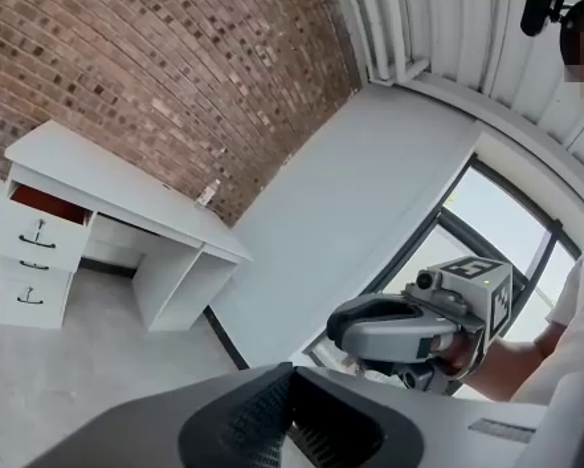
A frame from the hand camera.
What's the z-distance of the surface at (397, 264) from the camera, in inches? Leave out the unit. 54.0
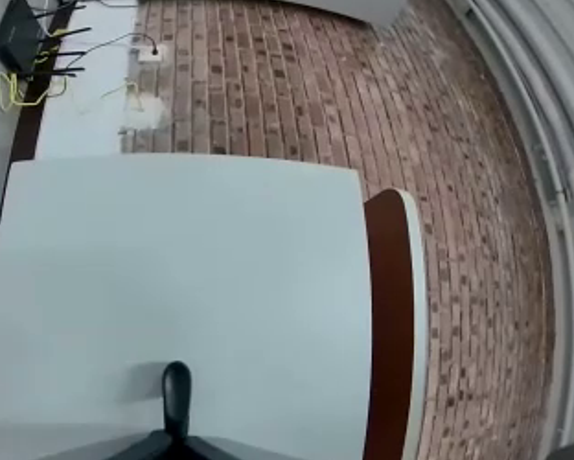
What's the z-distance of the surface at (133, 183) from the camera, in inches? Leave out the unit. 4.8
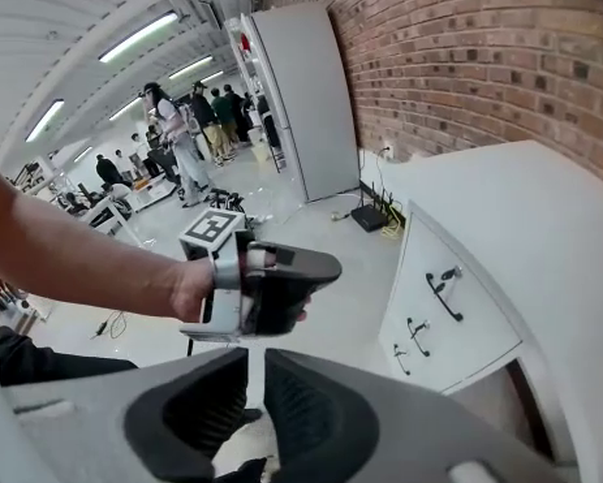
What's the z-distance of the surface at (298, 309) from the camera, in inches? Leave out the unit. 8.9
